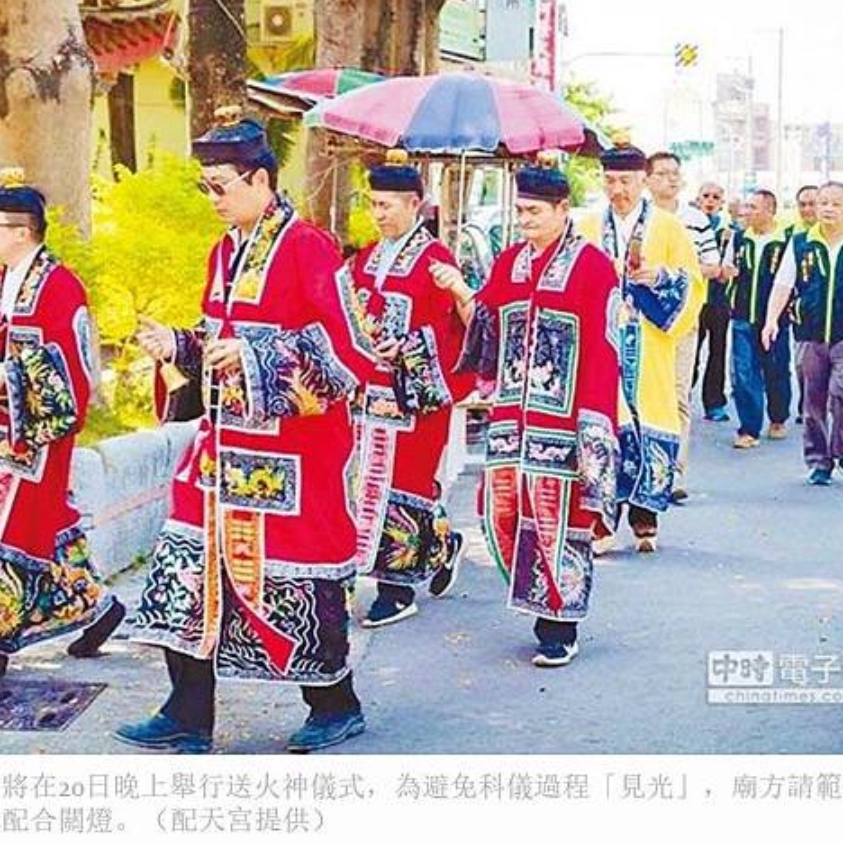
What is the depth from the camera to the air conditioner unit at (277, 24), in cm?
1310.9
